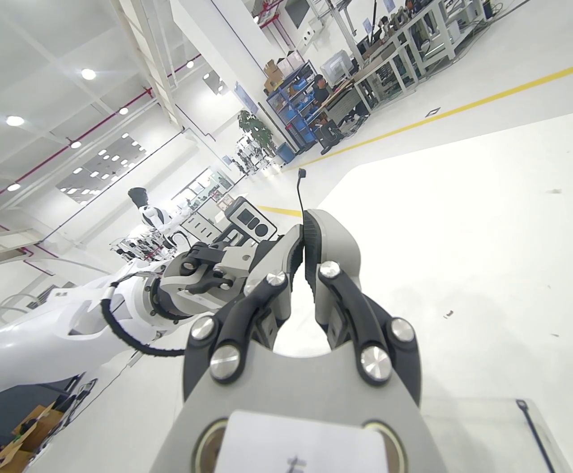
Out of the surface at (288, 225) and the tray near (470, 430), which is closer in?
tray near (470, 430)
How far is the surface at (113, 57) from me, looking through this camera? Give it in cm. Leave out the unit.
433.0
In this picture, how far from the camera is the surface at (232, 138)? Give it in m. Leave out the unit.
5.939
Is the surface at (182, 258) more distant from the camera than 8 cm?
yes
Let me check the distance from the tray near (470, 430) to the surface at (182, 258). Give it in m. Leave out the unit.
0.286
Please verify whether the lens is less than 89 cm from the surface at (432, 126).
no
